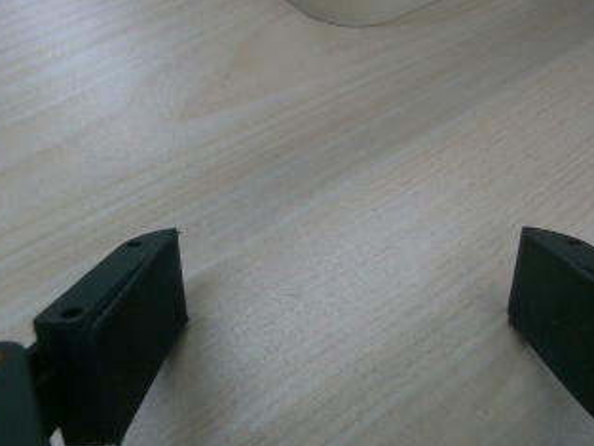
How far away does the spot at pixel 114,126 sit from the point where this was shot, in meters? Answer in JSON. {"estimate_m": 0.140}
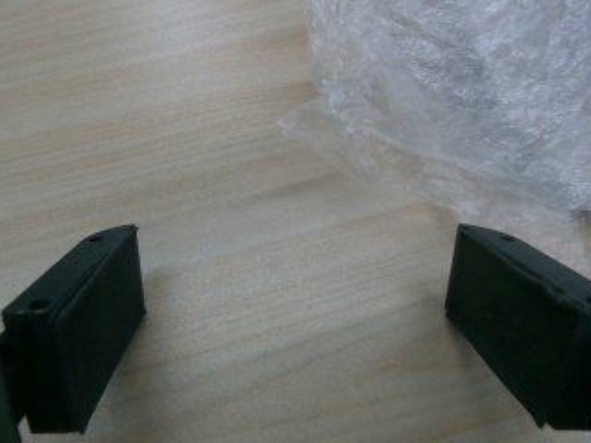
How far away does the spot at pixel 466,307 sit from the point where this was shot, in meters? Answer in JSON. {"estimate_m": 0.093}
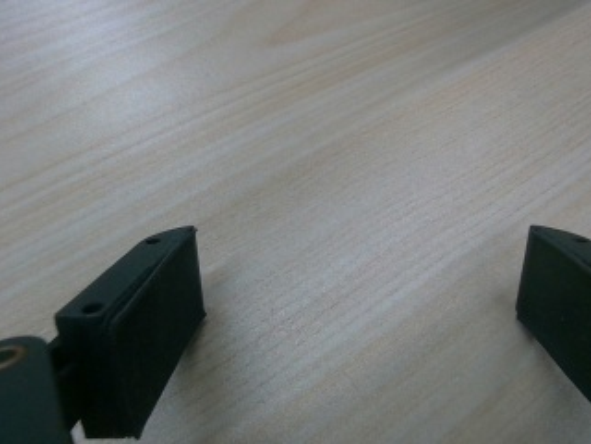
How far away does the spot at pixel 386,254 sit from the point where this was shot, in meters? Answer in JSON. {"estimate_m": 0.114}
